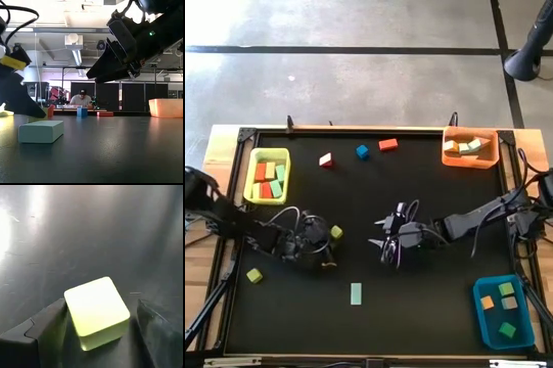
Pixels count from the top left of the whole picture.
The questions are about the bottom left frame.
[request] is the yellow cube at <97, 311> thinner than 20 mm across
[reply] No.
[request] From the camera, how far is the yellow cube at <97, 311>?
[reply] Around 0.094 m.
